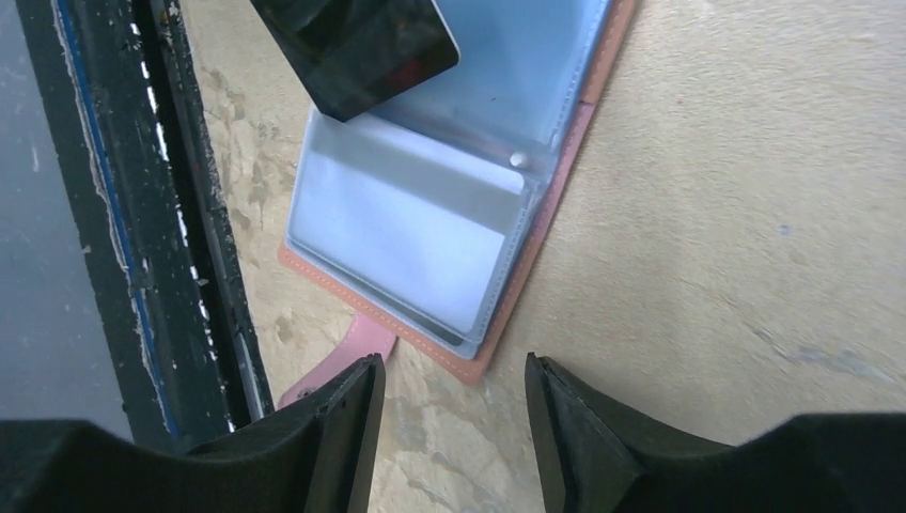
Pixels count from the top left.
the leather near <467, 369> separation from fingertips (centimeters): 2
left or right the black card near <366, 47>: left
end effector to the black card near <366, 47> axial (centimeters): 5
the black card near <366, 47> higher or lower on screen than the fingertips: higher
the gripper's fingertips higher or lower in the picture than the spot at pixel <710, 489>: higher
